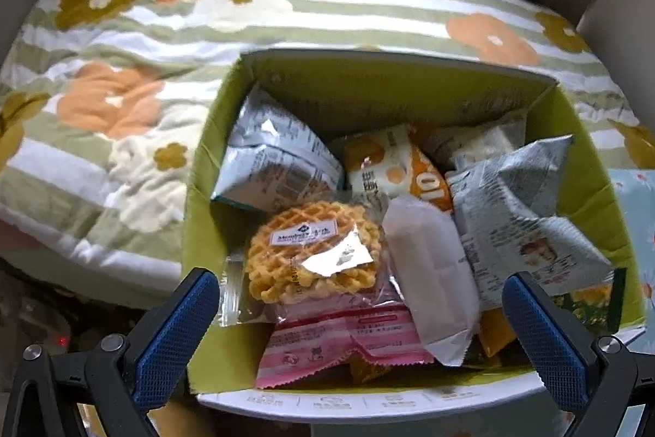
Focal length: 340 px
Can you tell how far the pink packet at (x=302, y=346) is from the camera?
Its depth is about 0.182 m.
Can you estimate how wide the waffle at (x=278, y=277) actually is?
0.083 m or so.
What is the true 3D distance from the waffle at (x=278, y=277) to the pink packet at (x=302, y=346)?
Around 0.047 m, point to point.
